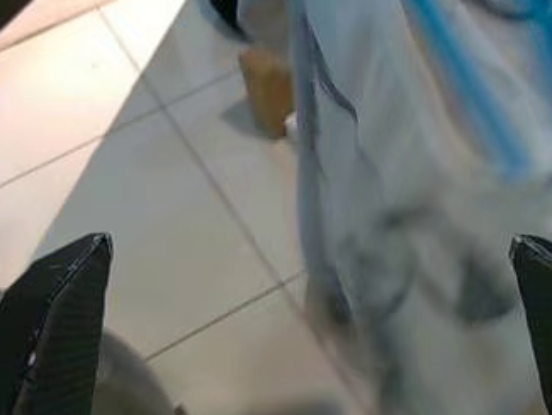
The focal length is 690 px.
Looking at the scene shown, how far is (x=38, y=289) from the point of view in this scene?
0.293ft

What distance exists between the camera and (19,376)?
7.5 centimetres

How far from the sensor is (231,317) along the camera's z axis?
1099mm

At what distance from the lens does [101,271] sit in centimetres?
10.9

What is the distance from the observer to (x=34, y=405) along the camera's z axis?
0.08 meters
